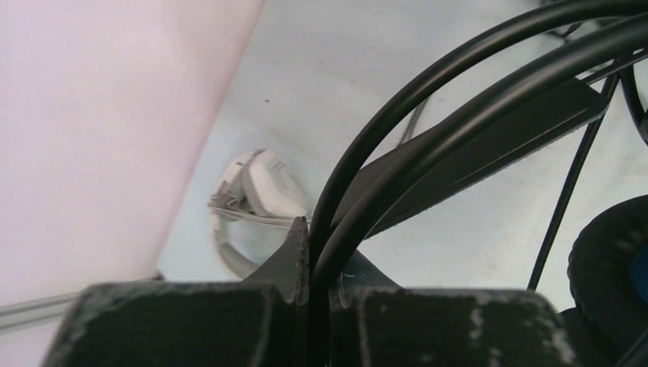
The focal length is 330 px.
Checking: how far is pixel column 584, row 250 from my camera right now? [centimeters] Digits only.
16.2

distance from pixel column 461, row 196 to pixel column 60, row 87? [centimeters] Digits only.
54.9

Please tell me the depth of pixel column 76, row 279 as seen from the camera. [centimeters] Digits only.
60.6

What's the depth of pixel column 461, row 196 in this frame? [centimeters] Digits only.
40.6

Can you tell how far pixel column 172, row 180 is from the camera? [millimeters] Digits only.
650

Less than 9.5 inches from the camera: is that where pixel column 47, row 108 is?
No

